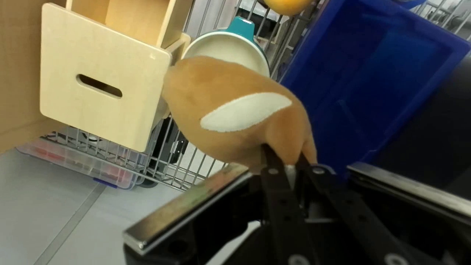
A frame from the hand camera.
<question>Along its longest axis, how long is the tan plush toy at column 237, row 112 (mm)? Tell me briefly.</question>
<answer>close to 103 millimeters</answer>
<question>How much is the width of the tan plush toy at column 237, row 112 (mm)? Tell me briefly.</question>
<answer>58 millimeters</answer>
